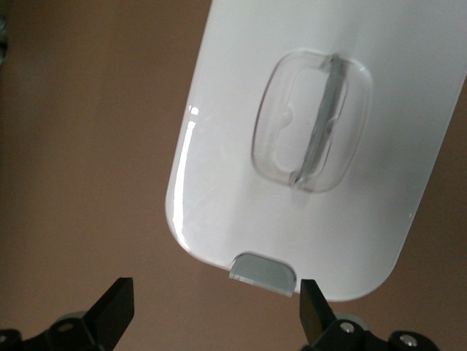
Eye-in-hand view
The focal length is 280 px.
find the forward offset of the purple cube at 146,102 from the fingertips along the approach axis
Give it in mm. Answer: no purple cube in view
